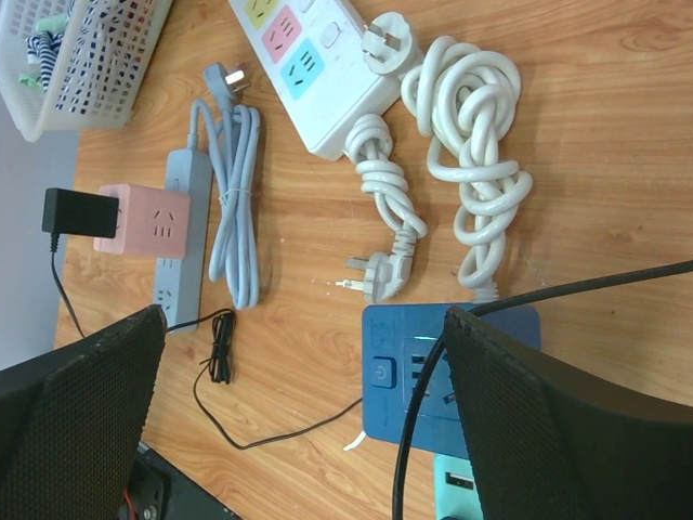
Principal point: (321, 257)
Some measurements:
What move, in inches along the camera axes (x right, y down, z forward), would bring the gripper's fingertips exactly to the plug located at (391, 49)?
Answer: (1.8, -5.6, 4.8)
